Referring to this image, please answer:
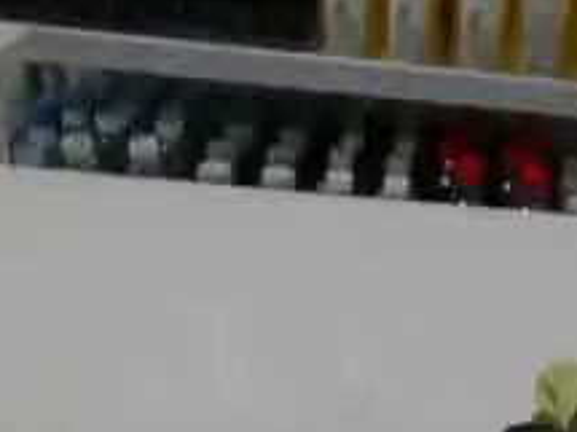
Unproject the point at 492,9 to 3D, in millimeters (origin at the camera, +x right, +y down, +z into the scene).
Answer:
(220, -225, 943)

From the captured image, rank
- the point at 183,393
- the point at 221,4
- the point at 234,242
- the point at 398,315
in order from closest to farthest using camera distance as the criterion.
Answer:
the point at 183,393 < the point at 398,315 < the point at 234,242 < the point at 221,4

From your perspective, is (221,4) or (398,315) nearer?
(398,315)

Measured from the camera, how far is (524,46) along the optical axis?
952mm

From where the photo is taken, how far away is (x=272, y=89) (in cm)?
124.1

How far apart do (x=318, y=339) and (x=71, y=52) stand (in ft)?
2.384

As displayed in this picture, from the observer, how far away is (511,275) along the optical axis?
41.6 centimetres

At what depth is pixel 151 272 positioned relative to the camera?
16.57 inches

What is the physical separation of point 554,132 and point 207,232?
81.2 centimetres

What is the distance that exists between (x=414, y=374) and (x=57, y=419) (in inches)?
4.97

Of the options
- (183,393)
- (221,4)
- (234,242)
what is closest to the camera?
(183,393)

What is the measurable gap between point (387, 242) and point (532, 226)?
0.082 m

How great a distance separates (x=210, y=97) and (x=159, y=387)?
93.3 centimetres

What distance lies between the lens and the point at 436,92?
3.163ft

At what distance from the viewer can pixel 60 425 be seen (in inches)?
12.81

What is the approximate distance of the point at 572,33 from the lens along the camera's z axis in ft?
3.115

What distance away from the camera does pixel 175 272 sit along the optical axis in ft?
1.380

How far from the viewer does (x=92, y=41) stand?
3.315ft

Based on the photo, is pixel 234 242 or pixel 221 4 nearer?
pixel 234 242

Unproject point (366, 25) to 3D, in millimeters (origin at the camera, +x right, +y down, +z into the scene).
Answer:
(86, -207, 975)

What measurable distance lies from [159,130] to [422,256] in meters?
0.746

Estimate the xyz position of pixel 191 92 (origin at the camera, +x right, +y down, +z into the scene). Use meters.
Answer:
(-0.120, -0.164, 1.248)
